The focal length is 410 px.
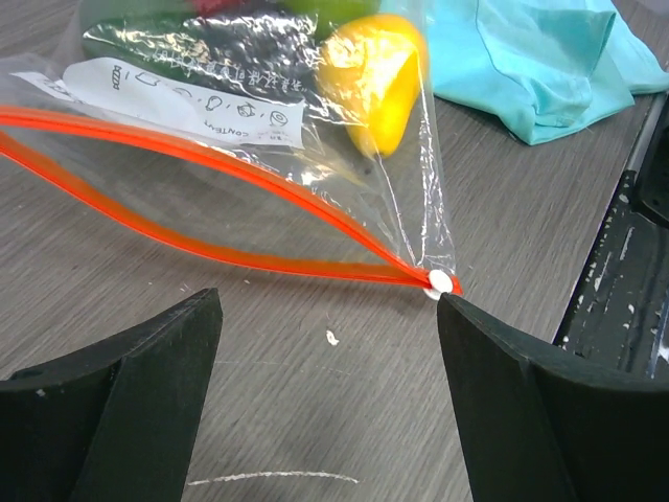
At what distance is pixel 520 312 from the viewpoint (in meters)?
0.267

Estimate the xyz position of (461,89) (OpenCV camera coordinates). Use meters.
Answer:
(0.103, -0.133, 0.332)

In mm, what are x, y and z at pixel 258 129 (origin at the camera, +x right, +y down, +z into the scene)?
(-41, -66, 220)

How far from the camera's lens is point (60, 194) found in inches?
8.97

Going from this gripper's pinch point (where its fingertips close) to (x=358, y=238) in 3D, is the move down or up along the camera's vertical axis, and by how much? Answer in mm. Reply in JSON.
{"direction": "up", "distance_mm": 24}

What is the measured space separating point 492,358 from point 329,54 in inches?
8.68

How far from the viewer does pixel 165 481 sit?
0.101 m

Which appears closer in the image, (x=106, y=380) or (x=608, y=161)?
(x=106, y=380)

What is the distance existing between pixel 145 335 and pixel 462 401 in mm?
90

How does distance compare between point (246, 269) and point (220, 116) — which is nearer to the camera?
point (220, 116)

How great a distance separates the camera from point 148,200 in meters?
0.239

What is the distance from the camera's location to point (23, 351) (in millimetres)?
191

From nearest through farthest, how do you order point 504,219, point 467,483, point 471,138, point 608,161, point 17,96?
point 17,96 < point 467,483 < point 504,219 < point 471,138 < point 608,161

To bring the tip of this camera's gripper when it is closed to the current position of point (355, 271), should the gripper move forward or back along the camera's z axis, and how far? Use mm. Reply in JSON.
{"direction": "forward", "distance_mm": 74}

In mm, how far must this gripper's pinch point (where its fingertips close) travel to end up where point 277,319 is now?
85

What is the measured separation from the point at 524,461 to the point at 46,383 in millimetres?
88

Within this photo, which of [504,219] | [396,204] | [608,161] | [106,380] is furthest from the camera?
[608,161]

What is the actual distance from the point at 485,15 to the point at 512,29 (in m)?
0.031

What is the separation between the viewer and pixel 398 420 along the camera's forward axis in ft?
0.719

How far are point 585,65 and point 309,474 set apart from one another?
0.415 meters

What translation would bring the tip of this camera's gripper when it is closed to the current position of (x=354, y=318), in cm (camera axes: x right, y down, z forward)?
(1.4, 2.1, 8.8)

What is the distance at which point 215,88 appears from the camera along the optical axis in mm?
223

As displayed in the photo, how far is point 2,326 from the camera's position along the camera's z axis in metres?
0.194

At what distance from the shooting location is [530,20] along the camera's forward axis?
0.407m

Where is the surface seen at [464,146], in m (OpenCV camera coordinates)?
(0.102, -0.083, 0.320)

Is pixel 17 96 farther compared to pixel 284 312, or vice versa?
pixel 284 312

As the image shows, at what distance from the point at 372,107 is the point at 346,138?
25 millimetres
